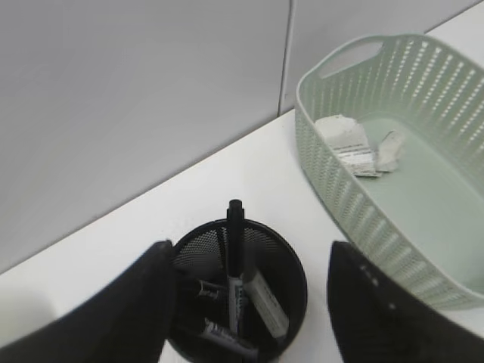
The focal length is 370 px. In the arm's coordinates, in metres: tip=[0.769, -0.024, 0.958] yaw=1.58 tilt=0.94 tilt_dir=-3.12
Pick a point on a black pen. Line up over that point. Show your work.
Black pen: pixel (234, 257)
Going straight down, the gripper lands at: (250, 331)
Offset right in the picture ≈ -0.010 m
Offset up in the picture ≈ 0.038 m
Picture right, in the arm's axes = (cos(yaw), sin(yaw)) = (cos(1.58), sin(1.58)) = (-0.009, 1.000)
Picture up, in the arm's axes = (-sin(yaw), cos(yaw)) = (-1.000, -0.009)
Move = offset right × picture right + offset up × picture up = -0.010 × (-0.009, 1.000) + 0.038 × (-1.000, -0.009) = (-0.038, -0.010) m
New position = tip + move = (0.769, -0.024) + (-0.038, -0.010) = (0.731, -0.034) m
Distance to move = √((-0.038)² + (-0.010)²) = 0.039 m
Lined up before the move (within 0.02 m)? 0.039 ≥ 0.02, so no
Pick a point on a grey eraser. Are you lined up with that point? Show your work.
Grey eraser: pixel (266, 303)
Going straight down, the gripper lands at: (250, 331)
Offset right in the picture ≈ 0.009 m
Offset up in the picture ≈ 0.013 m
Picture right, in the arm's axes = (cos(yaw), sin(yaw)) = (cos(1.58), sin(1.58)) = (-0.009, 1.000)
Picture up, in the arm's axes = (-sin(yaw), cos(yaw)) = (-1.000, -0.009)
Move = offset right × picture right + offset up × picture up = 0.009 × (-0.009, 1.000) + 0.013 × (-1.000, -0.009) = (-0.013, 0.009) m
New position = tip + move = (0.769, -0.024) + (-0.013, 0.009) = (0.756, -0.015) m
Distance to move = √((-0.013)² + 0.009²) = 0.016 m
Lined up (within 0.02 m)? 0.016 < 0.02, so yes
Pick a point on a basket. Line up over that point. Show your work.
Basket: pixel (423, 234)
Going straight down, the gripper lands at: (250, 331)
Offset right in the picture ≈ 0.148 m
Offset up in the picture ≈ 0.092 m
Picture right, in the arm's axes = (cos(yaw), sin(yaw)) = (cos(1.58), sin(1.58)) = (-0.009, 1.000)
Picture up, in the arm's axes = (-sin(yaw), cos(yaw)) = (-1.000, -0.009)
Move = offset right × picture right + offset up × picture up = 0.148 × (-0.009, 1.000) + 0.092 × (-1.000, -0.009) = (-0.093, 0.147) m
New position = tip + move = (0.769, -0.024) + (-0.093, 0.147) = (0.676, 0.123) m
Distance to move = √((-0.093)² + 0.147²) = 0.174 m
Lined up before the move (within 0.02 m)? 0.174 ≥ 0.02, so no
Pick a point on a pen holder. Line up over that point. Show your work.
Pen holder: pixel (291, 260)
Going straight down, the gripper lands at: (250, 331)
Offset right in the picture ≈ 0.023 m
Offset up in the picture ≈ 0.035 m
Picture right, in the arm's axes = (cos(yaw), sin(yaw)) = (cos(1.58), sin(1.58)) = (-0.009, 1.000)
Picture up, in the arm's axes = (-sin(yaw), cos(yaw)) = (-1.000, -0.009)
Move = offset right × picture right + offset up × picture up = 0.023 × (-0.009, 1.000) + 0.035 × (-1.000, -0.009) = (-0.035, 0.023) m
New position = tip + move = (0.769, -0.024) + (-0.035, 0.023) = (0.734, -0.001) m
Distance to move = √((-0.035)² + 0.023²) = 0.042 m
Lined up before the move (within 0.02 m)? 0.042 ≥ 0.02, so no
